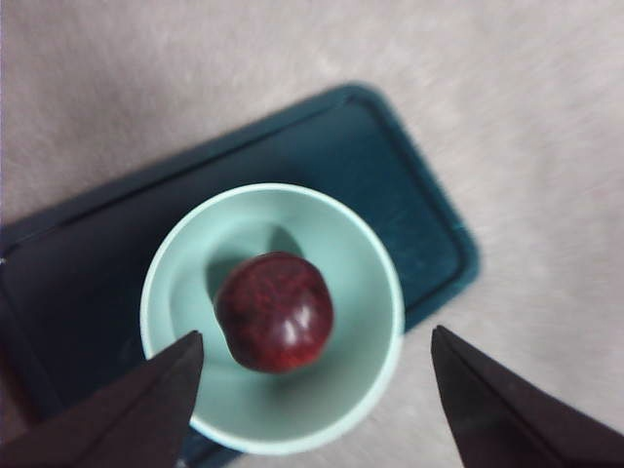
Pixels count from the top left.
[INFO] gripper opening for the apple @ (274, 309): 2.1 inches
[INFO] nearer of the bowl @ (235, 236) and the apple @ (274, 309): the apple
